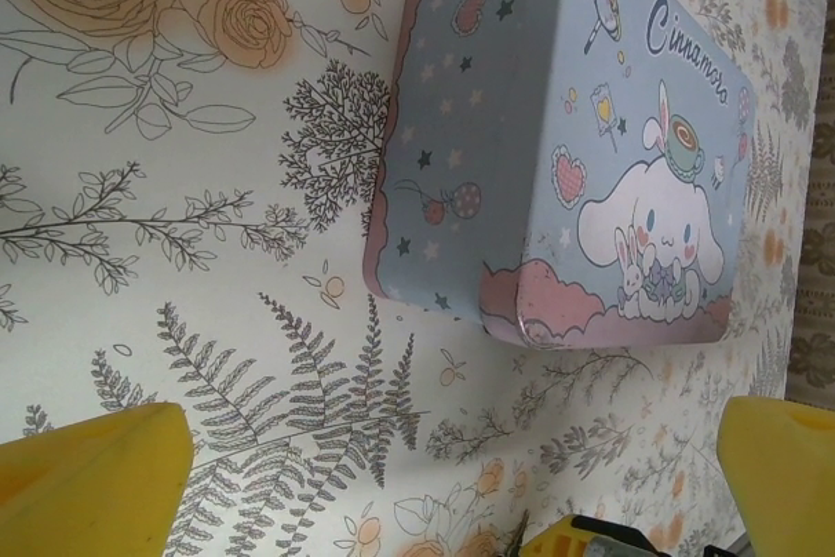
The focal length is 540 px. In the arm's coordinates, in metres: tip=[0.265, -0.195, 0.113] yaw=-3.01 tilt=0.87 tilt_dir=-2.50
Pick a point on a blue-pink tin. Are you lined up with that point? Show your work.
Blue-pink tin: pixel (550, 128)
Where the gripper would land if lowered vertically: (221, 328)
Offset right in the image ≈ 0.062 m
Offset up in the image ≈ 0.057 m
Image right, in the arm's axes = (cos(yaw), sin(yaw)) = (cos(-3.01), sin(-3.01)) = (-0.991, -0.131)
Image up, in the arm's axes = (-sin(yaw), cos(yaw)) = (0.131, -0.991)
Move = offset right · image right + offset up · image up = 0.062 · (-0.991, -0.131) + 0.057 · (0.131, -0.991) = (-0.054, -0.065) m
New position = tip + move = (0.265, -0.195) + (-0.054, -0.065) = (0.211, -0.260) m
Length of the move = √((-0.054)² + (-0.065)²) = 0.085 m
Lined up (within 0.02 m)? 0.085 ≥ 0.02, so no
